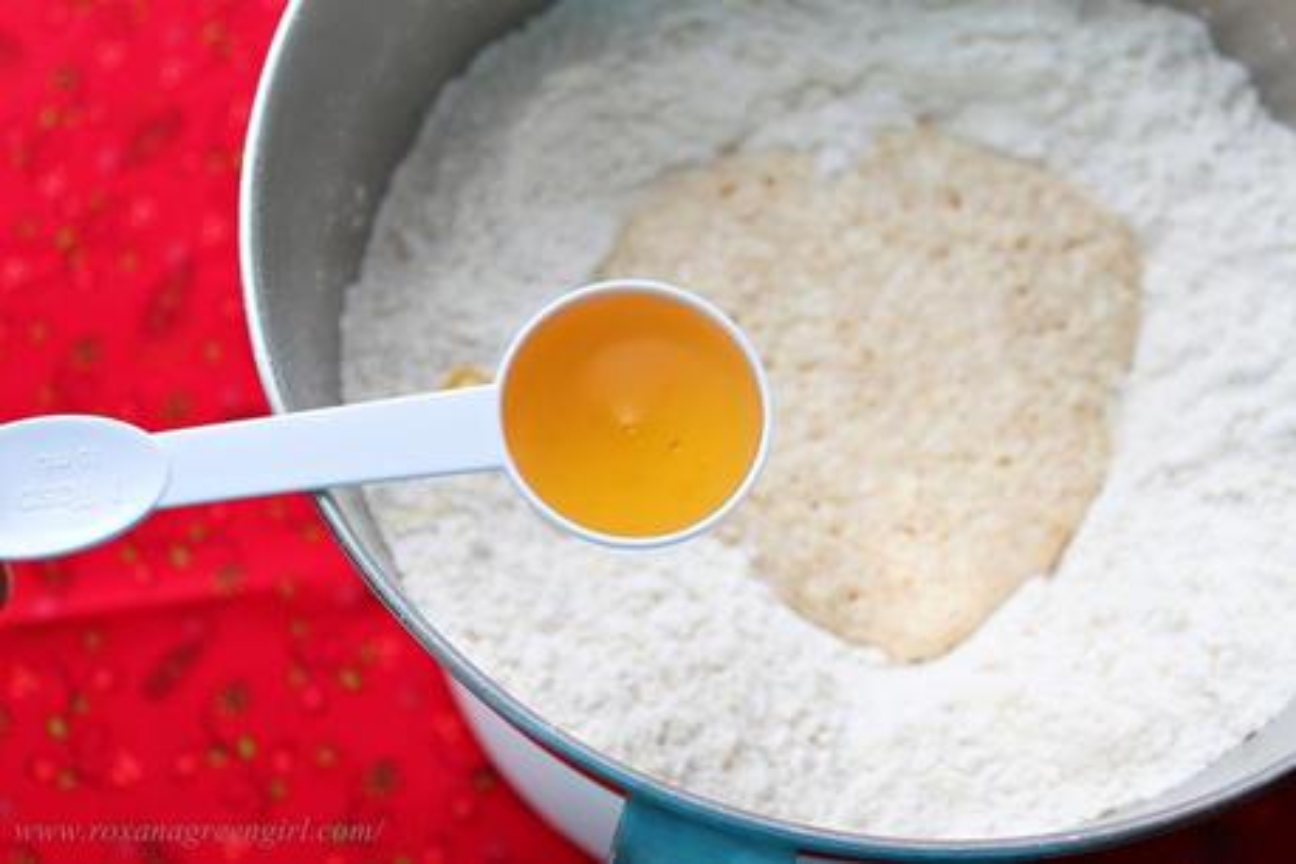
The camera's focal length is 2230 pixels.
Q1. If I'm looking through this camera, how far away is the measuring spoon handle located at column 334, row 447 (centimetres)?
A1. Close to 33.4 cm.

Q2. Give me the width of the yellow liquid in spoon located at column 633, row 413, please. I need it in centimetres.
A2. Around 3.9 cm across.

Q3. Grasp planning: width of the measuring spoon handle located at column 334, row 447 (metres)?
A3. Just about 0.012 m.

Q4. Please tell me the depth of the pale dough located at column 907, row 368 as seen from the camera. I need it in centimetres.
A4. About 41.2 cm from the camera.

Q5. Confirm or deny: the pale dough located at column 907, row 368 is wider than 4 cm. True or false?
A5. True.

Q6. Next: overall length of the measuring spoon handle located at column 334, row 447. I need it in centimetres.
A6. Maybe 4.9 cm.

